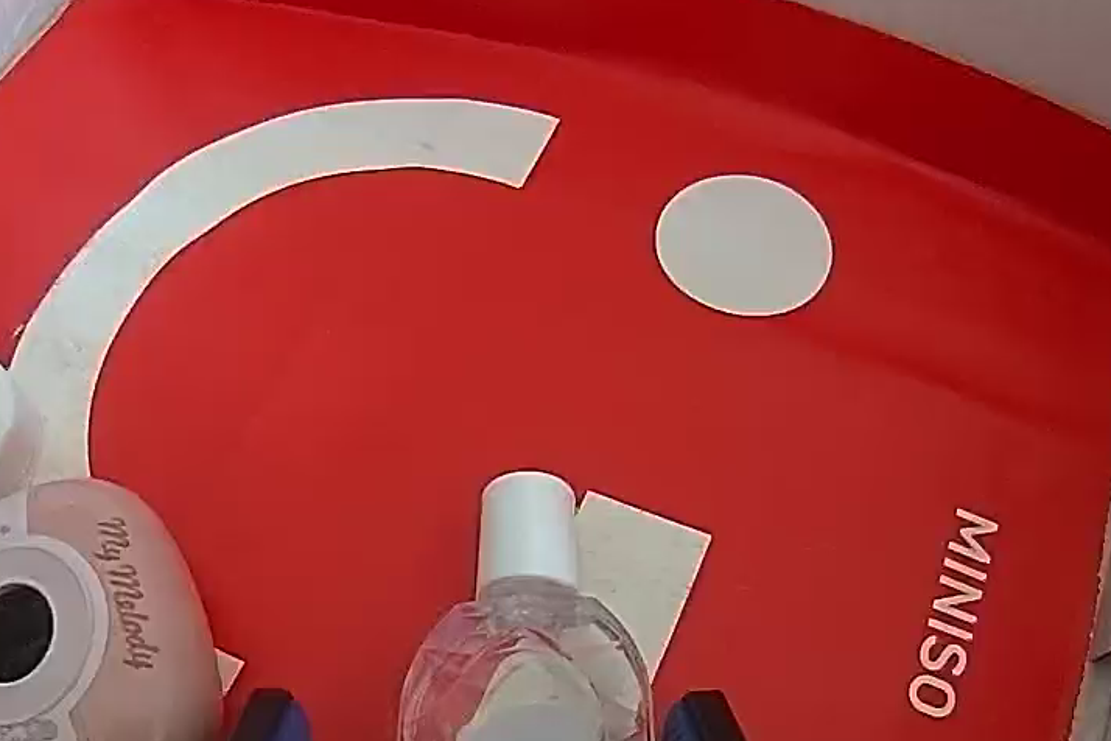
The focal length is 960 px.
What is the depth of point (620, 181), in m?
0.17
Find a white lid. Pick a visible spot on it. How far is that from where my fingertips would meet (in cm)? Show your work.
Where the fingertips would meet: at (488, 737), depth: about 12.9 cm
White lid: at (526, 509), depth: about 13.2 cm
Forward = object depth - fingertip depth = 13.2 - 12.9 = 0.3 cm
Right of the fingertips: about 0.5 cm
Down from the fingertips: about -3.1 cm
Straight-line distance = sqrt(forward^2 + right^2 + down^2) = sqrt(0.3^2 + 0.5^2 + (-3.1)^2) = 3.2 cm
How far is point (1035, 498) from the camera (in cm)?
13.8
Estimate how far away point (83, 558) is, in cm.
11.7
